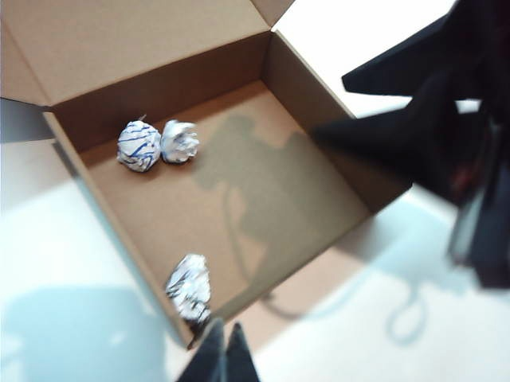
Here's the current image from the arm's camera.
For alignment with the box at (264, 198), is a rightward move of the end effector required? Yep
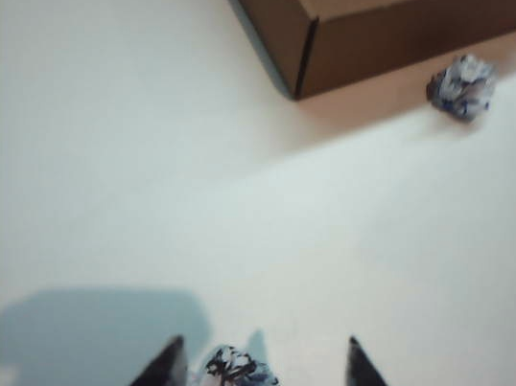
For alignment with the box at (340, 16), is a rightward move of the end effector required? Yep
